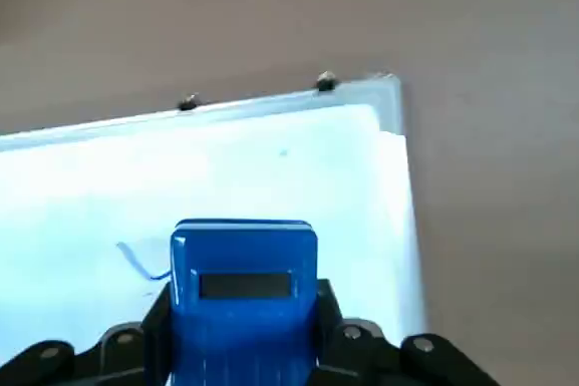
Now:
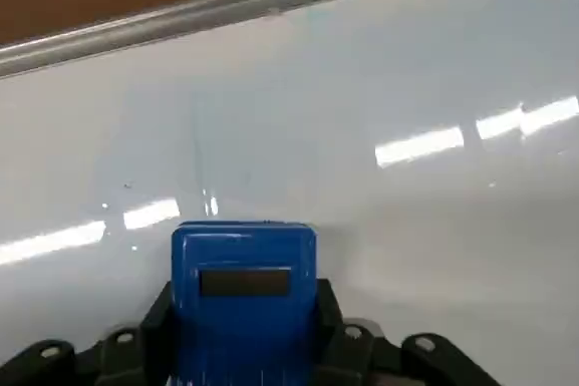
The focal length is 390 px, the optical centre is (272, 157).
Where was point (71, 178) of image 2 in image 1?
[34, 205]
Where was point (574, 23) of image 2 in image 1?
[279, 156]
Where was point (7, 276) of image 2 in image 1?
[5, 248]
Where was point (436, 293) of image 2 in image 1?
hidden
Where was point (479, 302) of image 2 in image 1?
hidden
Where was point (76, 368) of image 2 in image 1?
on the gripper
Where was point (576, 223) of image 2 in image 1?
hidden
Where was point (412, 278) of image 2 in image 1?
hidden
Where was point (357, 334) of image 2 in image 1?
on the gripper
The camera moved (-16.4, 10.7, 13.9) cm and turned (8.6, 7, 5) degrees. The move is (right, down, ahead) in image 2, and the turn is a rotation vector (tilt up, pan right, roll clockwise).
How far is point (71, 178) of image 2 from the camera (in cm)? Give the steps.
In image 1: (34, 205)
Lens distortion: small
Without the rotation = (34, 205) rotated by (-8.6, -7, -5) degrees = (-39, 299)
Disparity in y = 299 - 178 = 121 px
Pixels from centre = 299 - 157 = 142 px
Depth = (focal length * move down - pixels from centre * move ahead) / disparity = (390 * 10.7 - 142 * 13.9) / 121 = (4173 - 1973.8) / 121 = 2199.2 / 121 = 18.2 cm
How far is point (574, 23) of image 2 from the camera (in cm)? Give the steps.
In image 1: (279, 156)
Lens distortion: small
Without the rotation = (279, 156) rotated by (-8.6, -7, -5) degrees = (233, 217)
Disparity in x = 233 - 574 = -341 px
Pixels from centre = 233 - 272 = -39 px
Depth = (focal length * move right - pixels from centre * move ahead) / disparity = (390 * (-16.4) - (-39) * 13.9) / (-341) = (-6396 - (-542.1)) / (-341) = -5853.9 / (-341) = 17.2 cm
